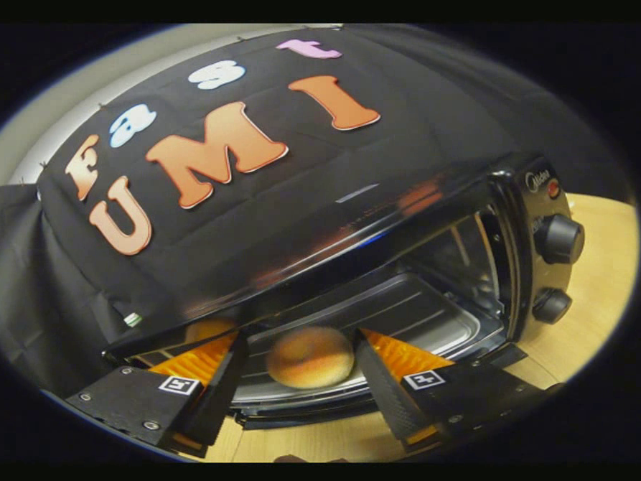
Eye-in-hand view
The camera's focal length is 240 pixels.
camera depth of the black cloth at 277,221	664 mm
distance camera to pixel 381,120	601 mm
distance between pixel 184,92 and the black cloth at 277,221	621 mm
